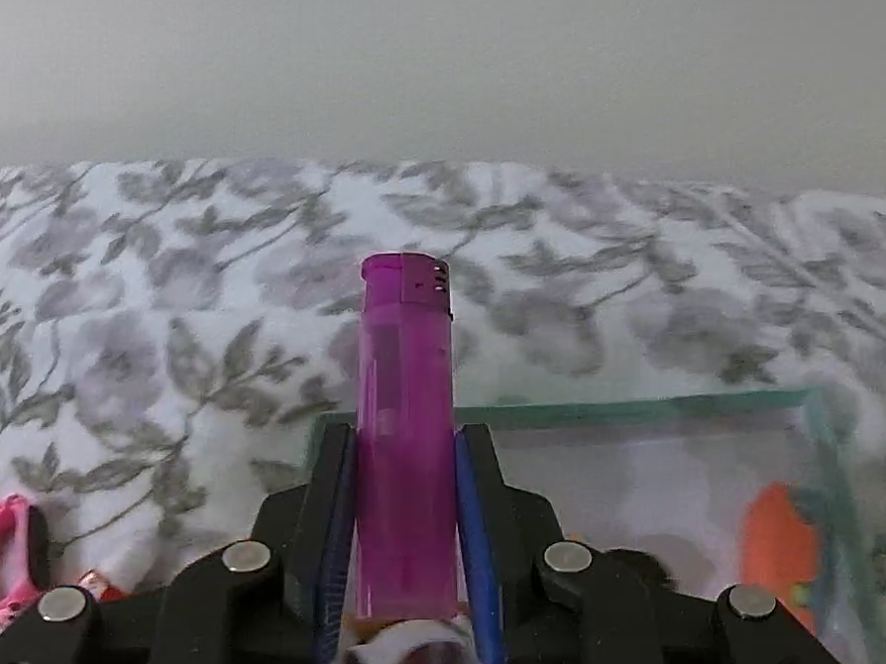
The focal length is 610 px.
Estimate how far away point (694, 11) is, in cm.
32.2
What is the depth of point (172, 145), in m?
0.451
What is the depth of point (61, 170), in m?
0.455
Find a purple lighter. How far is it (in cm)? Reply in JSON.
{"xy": [406, 323], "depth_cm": 13.0}
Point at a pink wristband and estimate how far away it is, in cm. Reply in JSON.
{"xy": [10, 519], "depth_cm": 23.9}
